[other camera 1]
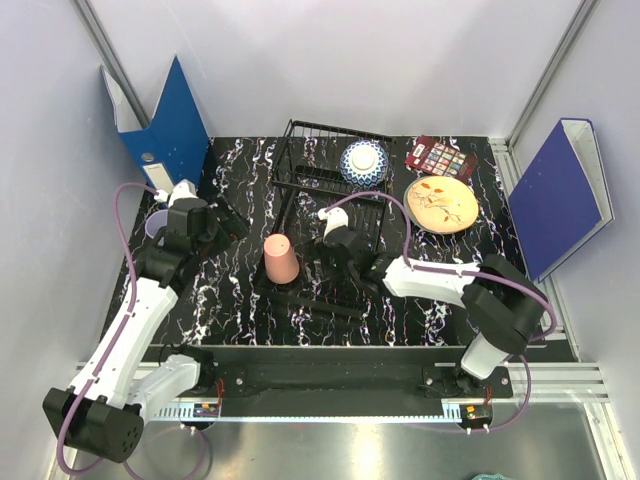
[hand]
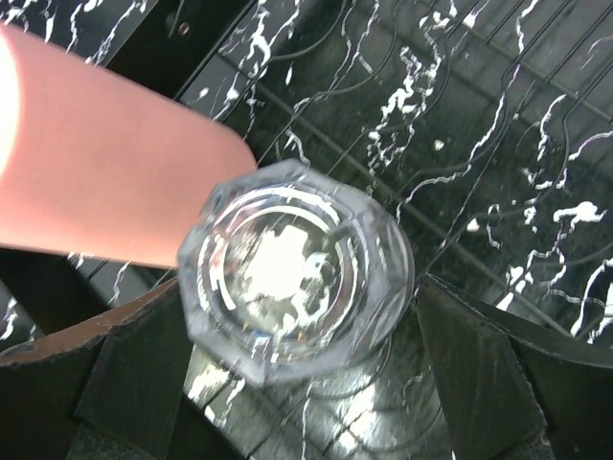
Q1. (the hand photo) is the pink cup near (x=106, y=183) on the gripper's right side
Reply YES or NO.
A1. NO

